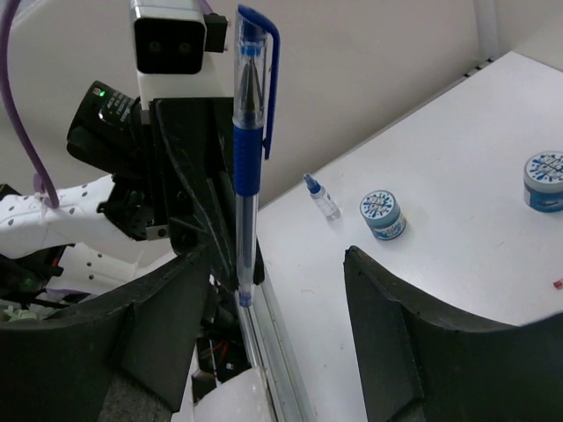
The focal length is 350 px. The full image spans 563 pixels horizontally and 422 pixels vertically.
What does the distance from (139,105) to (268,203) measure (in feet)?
1.899

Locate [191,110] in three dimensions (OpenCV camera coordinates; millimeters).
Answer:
(-60, -61, 212)

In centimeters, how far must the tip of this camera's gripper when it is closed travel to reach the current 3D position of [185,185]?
8.4

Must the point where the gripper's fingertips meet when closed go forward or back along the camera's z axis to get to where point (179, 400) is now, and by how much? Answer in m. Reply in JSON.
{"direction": "back", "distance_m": 0.038}

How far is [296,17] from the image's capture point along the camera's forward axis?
0.636m

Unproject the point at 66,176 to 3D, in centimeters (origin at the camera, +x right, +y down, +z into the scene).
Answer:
(-45.2, -6.5, 69.4)

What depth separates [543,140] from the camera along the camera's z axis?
0.595m

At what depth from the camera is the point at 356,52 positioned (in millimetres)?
711

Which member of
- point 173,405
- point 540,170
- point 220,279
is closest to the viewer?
point 173,405

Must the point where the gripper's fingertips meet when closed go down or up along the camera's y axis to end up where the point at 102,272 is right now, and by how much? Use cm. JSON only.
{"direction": "down", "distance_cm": 7.4}

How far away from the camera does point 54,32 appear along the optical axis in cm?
54.8

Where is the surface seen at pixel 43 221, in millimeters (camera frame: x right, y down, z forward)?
(-264, 14, 366)

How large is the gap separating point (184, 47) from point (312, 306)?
509mm

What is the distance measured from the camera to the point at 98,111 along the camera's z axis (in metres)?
0.263

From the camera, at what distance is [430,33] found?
2.401 feet

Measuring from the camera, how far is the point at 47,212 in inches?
14.40

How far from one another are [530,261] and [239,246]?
1.660ft

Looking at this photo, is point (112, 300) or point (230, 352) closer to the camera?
point (112, 300)

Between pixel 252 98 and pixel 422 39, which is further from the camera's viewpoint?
pixel 422 39

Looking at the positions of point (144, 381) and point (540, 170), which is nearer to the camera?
point (144, 381)

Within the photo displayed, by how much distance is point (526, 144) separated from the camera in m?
0.605

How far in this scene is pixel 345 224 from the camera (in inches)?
27.40

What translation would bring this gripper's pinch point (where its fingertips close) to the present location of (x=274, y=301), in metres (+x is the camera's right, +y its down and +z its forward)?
(-0.024, 0.161, 0.524)

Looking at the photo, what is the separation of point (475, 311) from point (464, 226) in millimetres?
145

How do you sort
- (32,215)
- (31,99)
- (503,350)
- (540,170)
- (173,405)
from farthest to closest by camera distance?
(31,99)
(540,170)
(32,215)
(173,405)
(503,350)

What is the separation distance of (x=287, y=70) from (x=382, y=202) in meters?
0.329

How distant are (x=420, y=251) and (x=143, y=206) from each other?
45.2 centimetres
